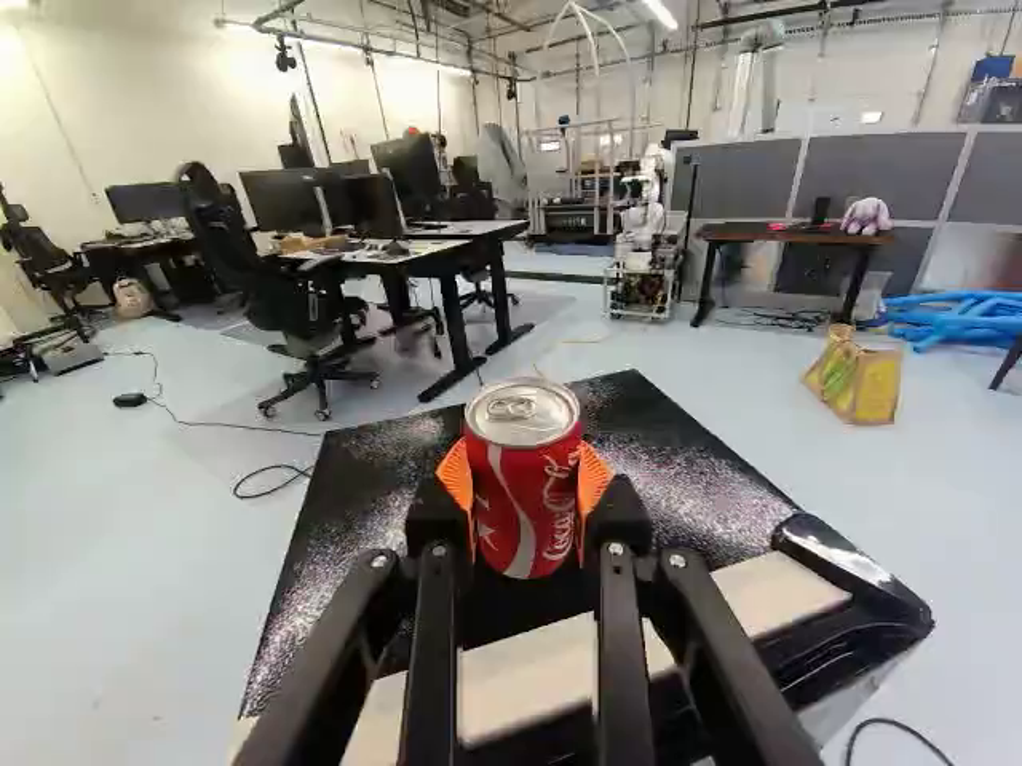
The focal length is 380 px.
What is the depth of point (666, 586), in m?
0.118
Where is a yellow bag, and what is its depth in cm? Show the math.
Pixel: (853, 379)
Endpoints: (840, 415), (871, 350)
Apparent span = √((871 − 840)² + (415 − 350)²) = 72 px
True span ≈ 31.3 cm
Depth = focal length × true span ÷ apparent span = 380 × 31.3 ÷ 72 = 165.2 cm
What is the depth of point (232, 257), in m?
1.662
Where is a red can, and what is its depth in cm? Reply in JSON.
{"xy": [522, 426], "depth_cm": 17.7}
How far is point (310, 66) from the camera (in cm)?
507.0
